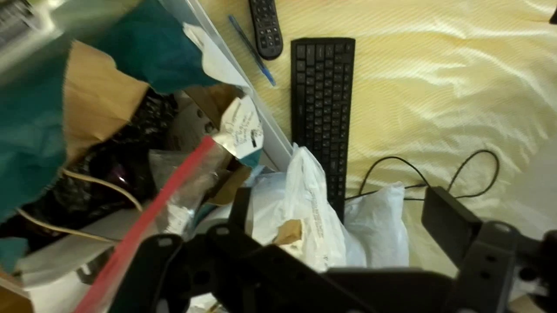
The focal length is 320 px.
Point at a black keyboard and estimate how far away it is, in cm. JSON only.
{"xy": [322, 54], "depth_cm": 63.1}
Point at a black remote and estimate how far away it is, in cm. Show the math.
Location: (266, 44)
Opposite edges: (254, 31), (278, 27)
Size in the image = √((278 - 254)² + (31 - 27)²) = 24 px
Physical size ≈ 4.4 cm
Distance = focal length × physical size / size in the image = 320 × 4.4 / 24 = 58.7 cm
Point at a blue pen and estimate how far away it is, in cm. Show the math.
Location: (263, 68)
Opposite edges: (229, 15), (274, 85)
Size in the image = √((274 - 229)² + (85 - 15)²) = 83 px
Physical size ≈ 15.4 cm
Distance = focal length × physical size / size in the image = 320 × 15.4 / 83 = 59.4 cm
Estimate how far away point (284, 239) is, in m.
0.485
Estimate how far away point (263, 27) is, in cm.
57.1
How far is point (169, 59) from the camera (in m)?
0.350
